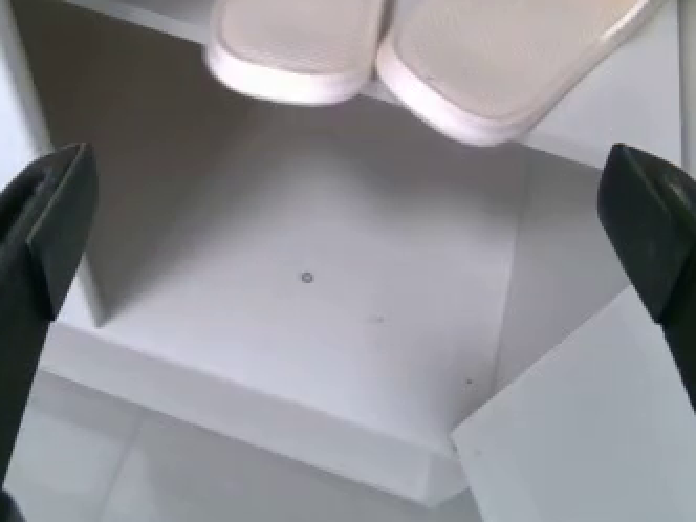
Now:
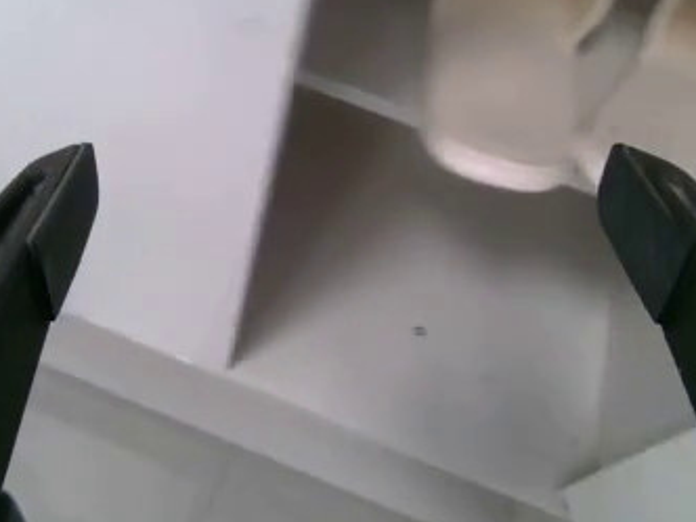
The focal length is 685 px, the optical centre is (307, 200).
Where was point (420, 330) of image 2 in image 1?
[307, 276]
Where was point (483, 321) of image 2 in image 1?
[381, 264]
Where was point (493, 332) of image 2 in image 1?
[392, 274]
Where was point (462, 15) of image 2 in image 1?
out of view
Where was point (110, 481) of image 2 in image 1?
[19, 447]
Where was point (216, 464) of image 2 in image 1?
[127, 425]
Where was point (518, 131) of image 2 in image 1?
[316, 39]
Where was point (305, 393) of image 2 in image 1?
[188, 346]
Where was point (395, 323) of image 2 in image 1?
[287, 271]
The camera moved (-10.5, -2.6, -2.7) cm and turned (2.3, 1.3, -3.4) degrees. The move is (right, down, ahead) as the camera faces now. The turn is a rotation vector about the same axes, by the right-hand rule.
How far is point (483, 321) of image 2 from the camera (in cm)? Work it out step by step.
Same point in image 1: (381, 264)
Lens distortion: small
Without the rotation = (381, 264) rotated by (-2.3, -1.3, 3.4) degrees = (361, 296)
Disparity in x = 361 − 483 = -122 px
Pixels from centre = 361 − 307 = 54 px
Depth = (focal length × move right − pixels from centre × move ahead) / disparity = (685 × (-10.5) − 54 × (-2.7)) / (-122) = (-7192.5 − (-145.8)) / (-122) = -7046.7 / (-122) = 57.8 cm
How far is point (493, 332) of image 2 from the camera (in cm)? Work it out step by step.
Same point in image 1: (392, 274)
Lens distortion: small
Without the rotation = (392, 274) rotated by (-2.3, -1.3, 3.4) degrees = (371, 306)
Disparity in x = 371 − 493 = -122 px
Pixels from centre = 371 − 307 = 64 px
Depth = (focal length × move right − pixels from centre × move ahead) / disparity = (685 × (-10.5) − 64 × (-2.7)) / (-122) = (-7192.5 − (-172.8)) / (-122) = -7019.7 / (-122) = 57.5 cm
